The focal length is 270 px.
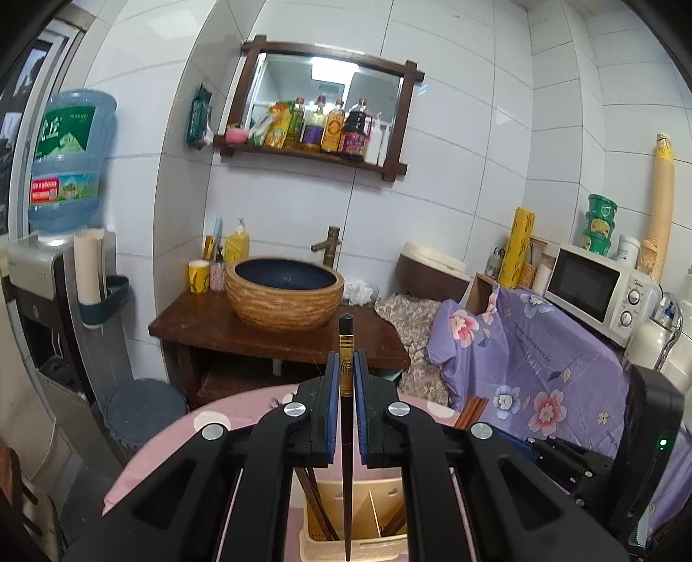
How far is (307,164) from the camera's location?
97.8 cm

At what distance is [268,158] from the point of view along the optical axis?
0.947 m

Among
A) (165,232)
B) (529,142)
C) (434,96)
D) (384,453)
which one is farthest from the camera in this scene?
(529,142)

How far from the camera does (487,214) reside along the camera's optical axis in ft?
3.745

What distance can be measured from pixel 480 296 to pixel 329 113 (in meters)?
1.064

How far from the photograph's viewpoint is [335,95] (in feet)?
2.951

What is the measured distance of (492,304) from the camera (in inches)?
40.07

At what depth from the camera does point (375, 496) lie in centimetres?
21.8

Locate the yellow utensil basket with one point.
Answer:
[372,547]

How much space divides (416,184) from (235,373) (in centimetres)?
105.9

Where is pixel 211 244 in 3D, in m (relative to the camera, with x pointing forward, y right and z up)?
(0.948, -0.527, 0.148)

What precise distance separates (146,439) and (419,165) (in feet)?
4.558

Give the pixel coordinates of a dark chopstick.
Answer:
(346,454)

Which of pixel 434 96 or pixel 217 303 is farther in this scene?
pixel 434 96

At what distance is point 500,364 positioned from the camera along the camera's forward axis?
825 mm

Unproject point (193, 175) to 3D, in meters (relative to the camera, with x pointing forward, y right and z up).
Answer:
(0.781, -0.541, 0.379)

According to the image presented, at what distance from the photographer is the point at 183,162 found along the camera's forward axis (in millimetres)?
679

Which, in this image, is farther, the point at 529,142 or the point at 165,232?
the point at 529,142

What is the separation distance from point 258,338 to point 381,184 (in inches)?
29.88
